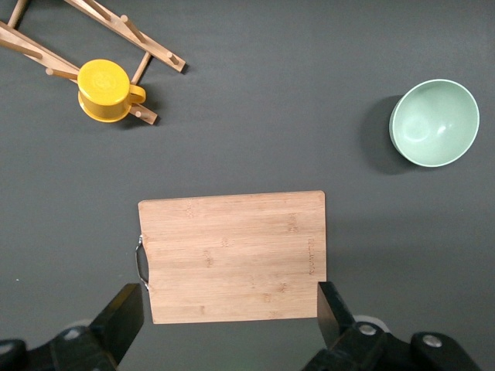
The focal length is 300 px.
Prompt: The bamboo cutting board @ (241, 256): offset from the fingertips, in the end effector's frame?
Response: Left: 0.5 centimeters, down: 9.5 centimeters, forward: 37.5 centimeters

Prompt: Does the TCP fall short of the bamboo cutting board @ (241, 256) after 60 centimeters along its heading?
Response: Nope

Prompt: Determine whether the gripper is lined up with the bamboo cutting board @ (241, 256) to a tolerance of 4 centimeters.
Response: Nope

